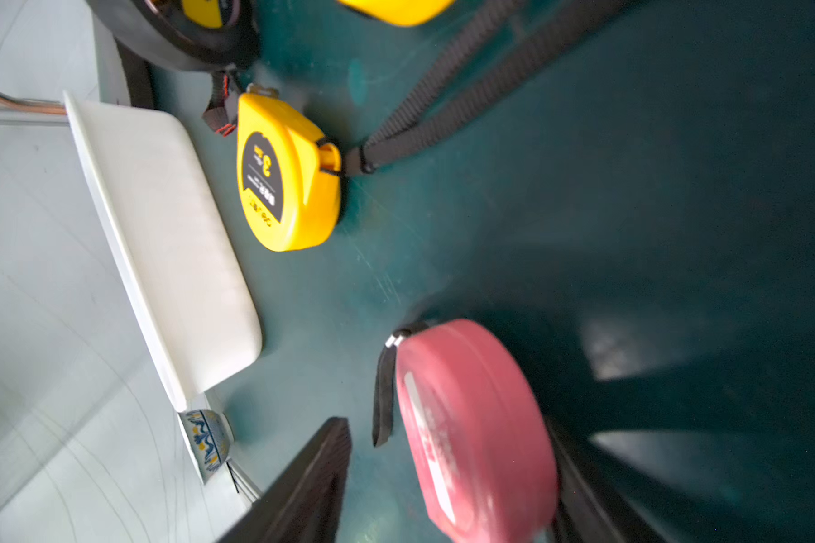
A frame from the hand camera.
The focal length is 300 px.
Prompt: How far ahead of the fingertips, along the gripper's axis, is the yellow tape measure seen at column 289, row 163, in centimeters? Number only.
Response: 5.8

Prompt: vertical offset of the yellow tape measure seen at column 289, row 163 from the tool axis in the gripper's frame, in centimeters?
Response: 6.9 up

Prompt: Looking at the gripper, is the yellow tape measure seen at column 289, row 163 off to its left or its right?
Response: left

